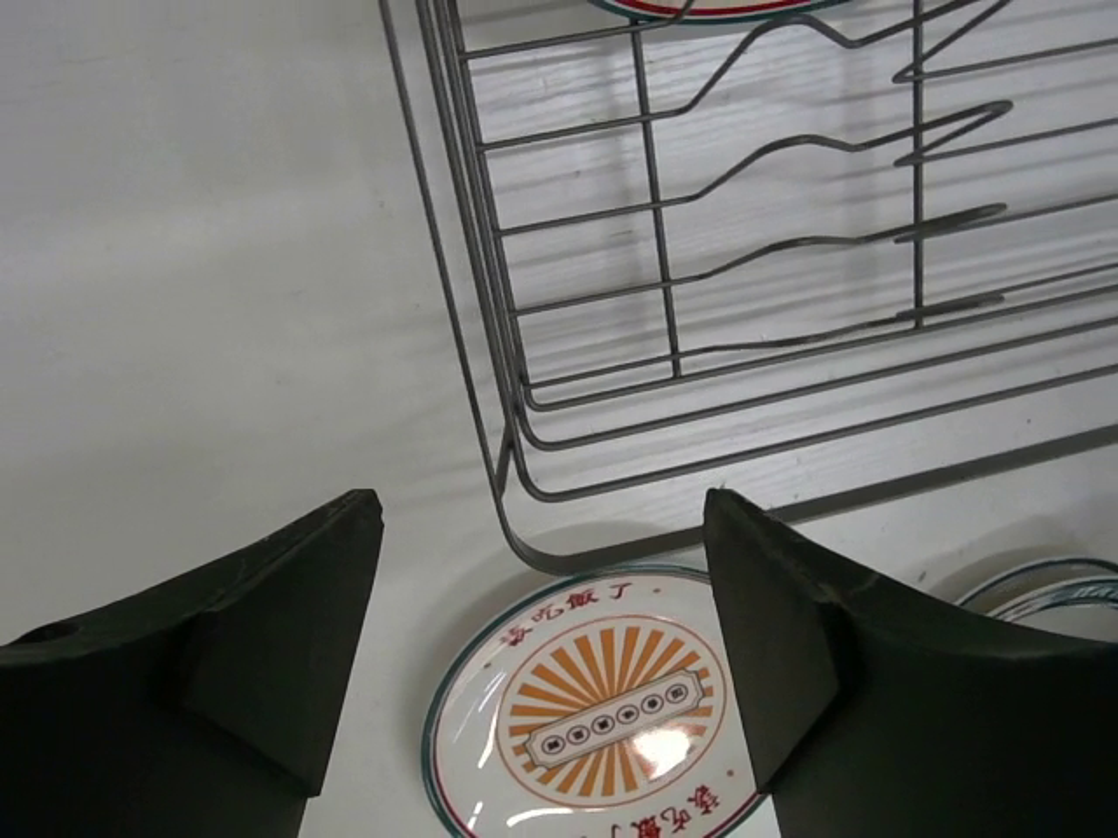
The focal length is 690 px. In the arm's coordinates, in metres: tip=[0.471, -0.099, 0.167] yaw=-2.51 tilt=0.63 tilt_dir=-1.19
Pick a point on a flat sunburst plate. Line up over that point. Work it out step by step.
Flat sunburst plate: at (603, 716)
Spot straight below the gripper: (488, 370)
Error right in the picture: about 0.053 m
Error up in the picture: about -0.188 m
Picture right, in the arm's axes = (cos(yaw), sin(yaw)) = (cos(-2.51), sin(-2.51)) = (-0.807, -0.590)
Picture up, in the arm's axes = (-sin(yaw), cos(yaw)) = (0.590, -0.807)
Move = error right * picture right + error up * picture up = 0.053 * (-0.807, -0.590) + (-0.188) * (0.590, -0.807) = (-0.154, 0.120) m
Target = tip + move = (0.471, -0.099) + (-0.154, 0.120) = (0.317, 0.021) m
Length of the move = sqrt((-0.154)^2 + 0.120^2) = 0.195 m
Already lined up (within 0.02 m)? 0.195 >= 0.02, so no
